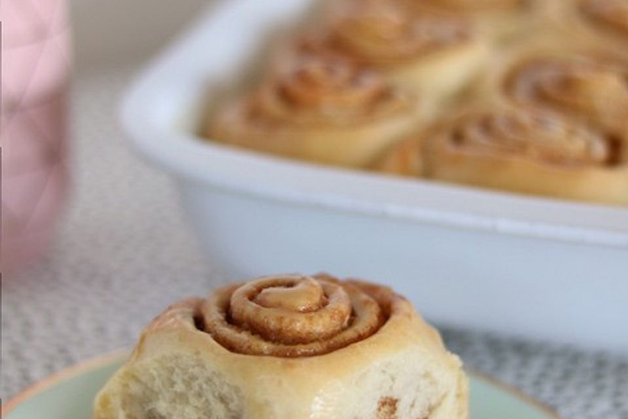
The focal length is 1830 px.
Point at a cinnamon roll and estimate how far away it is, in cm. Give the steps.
Pixel: (320, 112)
Edges: (210, 120), (428, 107)
Apparent size = √((428 - 210)² + (120 - 107)²) = 218 px
Real size ≈ 7.5 cm
Depth = focal length × real size / apparent size = 1830 × 7.5 / 218 = 63.0 cm
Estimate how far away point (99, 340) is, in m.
0.570
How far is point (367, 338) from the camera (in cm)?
44.3
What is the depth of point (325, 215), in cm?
54.5
